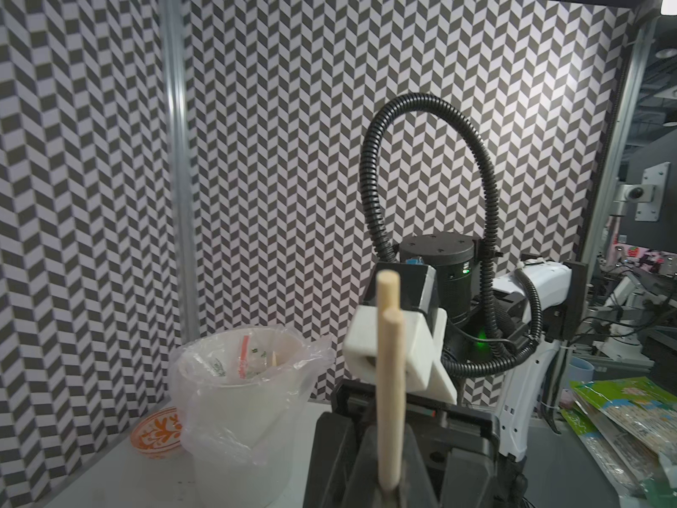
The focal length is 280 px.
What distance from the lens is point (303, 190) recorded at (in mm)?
706

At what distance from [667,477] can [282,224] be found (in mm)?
899

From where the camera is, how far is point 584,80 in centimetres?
57.1

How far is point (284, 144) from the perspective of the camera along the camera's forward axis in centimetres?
69.8

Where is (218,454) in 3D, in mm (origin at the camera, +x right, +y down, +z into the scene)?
(-162, 258, 397)

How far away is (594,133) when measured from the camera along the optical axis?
1.903ft

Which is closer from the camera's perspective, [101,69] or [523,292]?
[523,292]

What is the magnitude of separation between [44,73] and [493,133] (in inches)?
30.86

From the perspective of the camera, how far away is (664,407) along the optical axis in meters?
0.51

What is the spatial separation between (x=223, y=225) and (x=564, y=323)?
738mm

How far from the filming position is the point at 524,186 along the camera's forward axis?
0.62m

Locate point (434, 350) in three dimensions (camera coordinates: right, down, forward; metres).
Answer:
(0.041, 0.039, 0.114)

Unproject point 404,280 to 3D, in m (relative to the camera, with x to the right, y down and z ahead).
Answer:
(0.030, 0.011, 0.122)

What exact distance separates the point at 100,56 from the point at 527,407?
0.89 metres

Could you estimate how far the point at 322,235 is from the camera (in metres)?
0.71

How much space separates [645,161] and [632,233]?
160 millimetres

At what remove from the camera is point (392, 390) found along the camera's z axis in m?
0.07

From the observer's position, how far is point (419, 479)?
0.211 ft

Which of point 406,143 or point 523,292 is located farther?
point 406,143

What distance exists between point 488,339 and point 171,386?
1.435 ft

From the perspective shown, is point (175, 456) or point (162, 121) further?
point (162, 121)
